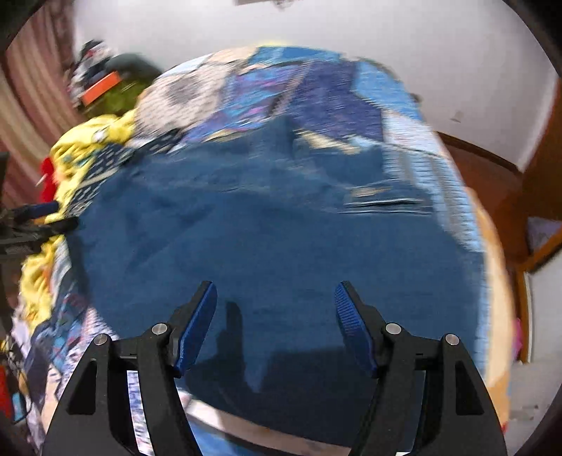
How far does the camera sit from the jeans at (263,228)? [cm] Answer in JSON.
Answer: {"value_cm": 20.0}
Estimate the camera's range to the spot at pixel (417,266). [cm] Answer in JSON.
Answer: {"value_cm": 16.0}
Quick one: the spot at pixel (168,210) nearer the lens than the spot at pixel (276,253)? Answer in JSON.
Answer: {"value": false}
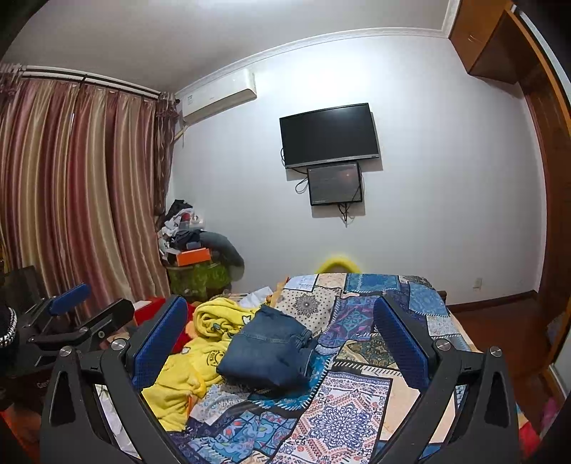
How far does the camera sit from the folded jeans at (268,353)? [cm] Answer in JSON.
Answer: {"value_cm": 49.4}
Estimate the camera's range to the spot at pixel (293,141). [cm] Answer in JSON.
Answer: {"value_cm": 159.2}
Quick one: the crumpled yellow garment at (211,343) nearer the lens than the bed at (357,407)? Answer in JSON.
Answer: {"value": false}
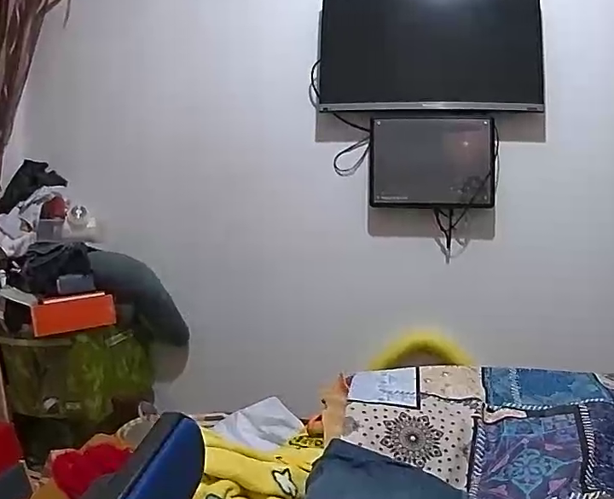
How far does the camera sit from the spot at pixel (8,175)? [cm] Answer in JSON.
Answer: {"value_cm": 197.7}
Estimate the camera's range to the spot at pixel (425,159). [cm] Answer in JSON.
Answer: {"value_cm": 158.0}
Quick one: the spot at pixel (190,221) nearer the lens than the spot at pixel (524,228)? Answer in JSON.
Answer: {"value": false}
